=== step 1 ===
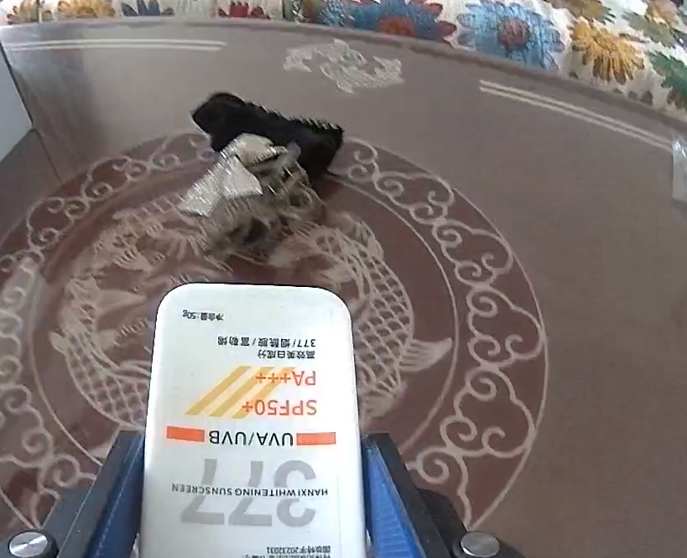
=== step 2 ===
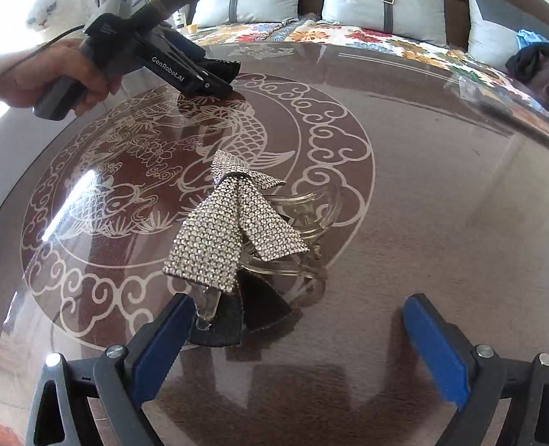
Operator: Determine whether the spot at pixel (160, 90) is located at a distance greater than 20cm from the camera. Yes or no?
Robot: Yes.
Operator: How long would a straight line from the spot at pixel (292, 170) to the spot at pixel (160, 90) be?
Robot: ~25.5cm.
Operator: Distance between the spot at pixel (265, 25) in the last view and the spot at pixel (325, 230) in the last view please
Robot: ~107.0cm.
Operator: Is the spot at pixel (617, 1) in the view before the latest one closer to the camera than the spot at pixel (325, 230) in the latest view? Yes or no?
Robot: No.
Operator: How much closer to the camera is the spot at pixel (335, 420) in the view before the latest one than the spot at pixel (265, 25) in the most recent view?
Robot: 71.0cm.
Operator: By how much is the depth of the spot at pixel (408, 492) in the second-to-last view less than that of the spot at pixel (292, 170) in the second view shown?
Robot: 7.5cm.
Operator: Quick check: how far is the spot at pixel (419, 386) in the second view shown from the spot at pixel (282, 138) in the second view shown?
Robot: ~18.8cm.
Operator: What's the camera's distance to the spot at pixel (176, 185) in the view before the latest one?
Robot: ~35.3cm.
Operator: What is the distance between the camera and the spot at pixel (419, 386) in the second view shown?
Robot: ~8.4cm.
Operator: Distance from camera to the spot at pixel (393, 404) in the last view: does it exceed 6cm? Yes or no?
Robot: Yes.
